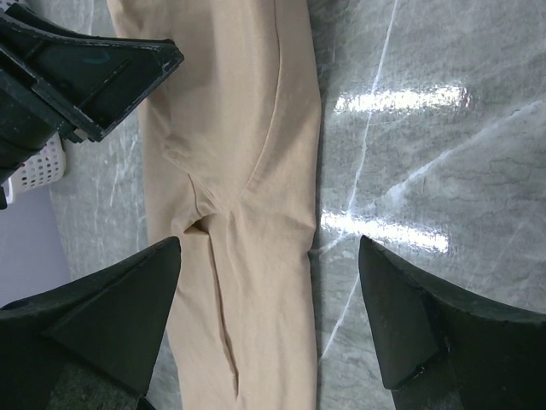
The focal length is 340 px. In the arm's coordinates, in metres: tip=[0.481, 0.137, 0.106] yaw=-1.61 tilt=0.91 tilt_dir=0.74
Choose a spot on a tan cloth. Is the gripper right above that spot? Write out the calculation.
Tan cloth: at (230, 125)
Spot straight below the gripper: (365, 204)
Gap right in the image ≈ -0.096 m
Gap up in the image ≈ 0.046 m
Image right, in the arm's axes = (cos(yaw), sin(yaw)) = (cos(-1.61), sin(-1.61)) = (-0.039, -0.999)
Image up, in the arm's axes = (-sin(yaw), cos(yaw)) = (0.999, -0.039)
Move = gap right × image right + gap up × image up = -0.096 × (-0.039, -0.999) + 0.046 × (0.999, -0.039) = (0.050, 0.094) m
New position = tip + move = (0.481, 0.137) + (0.050, 0.094) = (0.531, 0.231) m
Length of the move = √(0.050² + 0.094²) = 0.106 m
Lined up (within 0.02 m)? 0.106 ≥ 0.02, so no
